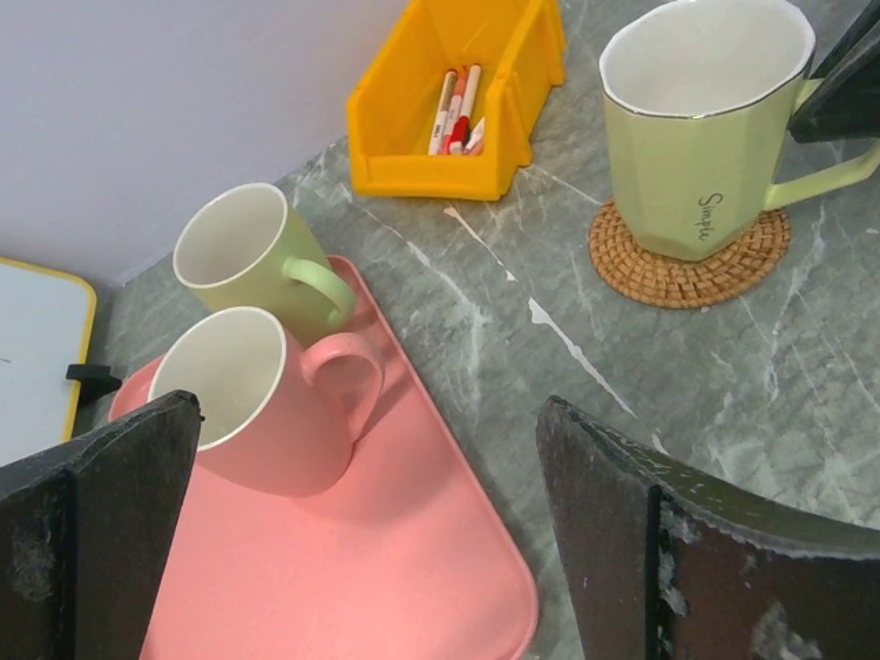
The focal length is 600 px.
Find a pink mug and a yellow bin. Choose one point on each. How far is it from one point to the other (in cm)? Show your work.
Pink mug: pixel (279, 432), depth ≈ 28.7 cm
Yellow bin: pixel (521, 41), depth ≈ 39.3 cm
Difference in the image plane ≈ 28.0 cm
Depth difference = 39.3 - 28.7 = 10.6 cm
Total distance = sqrt(difference in the image plane^2 + depth difference^2) = sqrt(28.0^2 + 10.6^2) = 29.9 cm
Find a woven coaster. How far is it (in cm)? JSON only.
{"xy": [667, 282], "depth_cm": 33.8}
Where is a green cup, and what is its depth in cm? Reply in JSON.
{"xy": [222, 261], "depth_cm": 38.9}
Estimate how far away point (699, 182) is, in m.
0.263
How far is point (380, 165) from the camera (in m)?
0.438
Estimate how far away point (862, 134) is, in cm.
23.2
